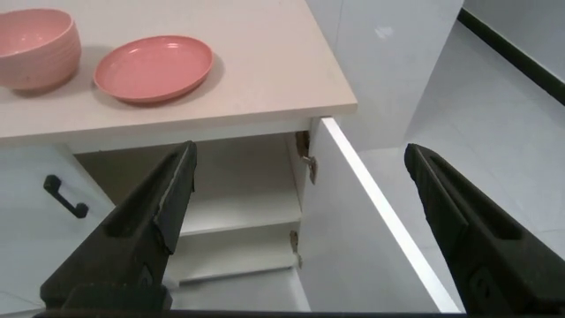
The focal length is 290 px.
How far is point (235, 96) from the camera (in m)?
0.417
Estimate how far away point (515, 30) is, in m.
1.719
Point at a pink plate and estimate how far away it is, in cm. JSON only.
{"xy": [155, 67], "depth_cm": 46.1}
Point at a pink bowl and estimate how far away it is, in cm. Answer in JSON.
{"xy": [49, 56], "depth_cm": 37.3}
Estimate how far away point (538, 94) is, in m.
1.606
